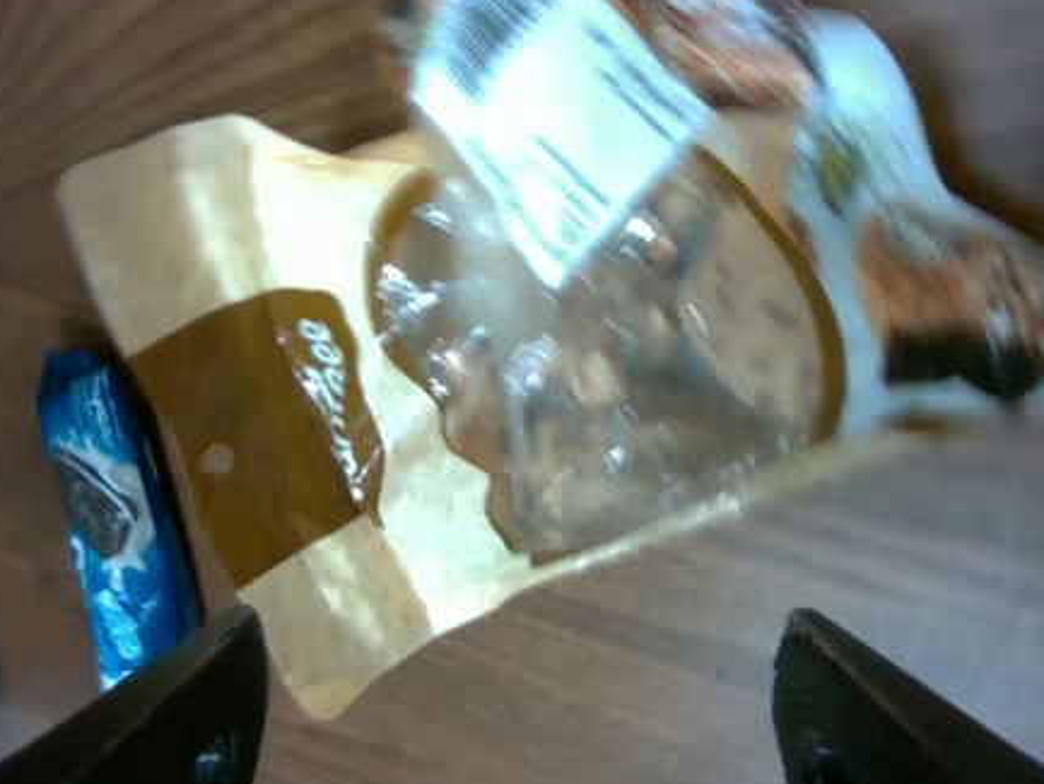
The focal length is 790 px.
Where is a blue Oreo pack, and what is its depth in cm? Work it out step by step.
Pixel: (128, 558)
Endpoints: (71, 522), (167, 499)
Size in pixels = √((167 − 71)² + (522 − 499)²) = 99 px
Actual size ≈ 4.0 cm
Depth = focal length × actual size / size in pixels = 790 × 4.0 / 99 = 31.9 cm
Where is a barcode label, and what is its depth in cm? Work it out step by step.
Pixel: (567, 121)
Endpoints: (458, 155), (616, 10)
Size in pixels = √((616 − 458)² + (155 − 10)²) = 214 px
Actual size ≈ 3.7 cm
Depth = focal length × actual size / size in pixels = 790 × 3.7 / 214 = 13.7 cm
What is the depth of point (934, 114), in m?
0.139
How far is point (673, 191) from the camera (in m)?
0.133
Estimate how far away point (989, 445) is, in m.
0.150
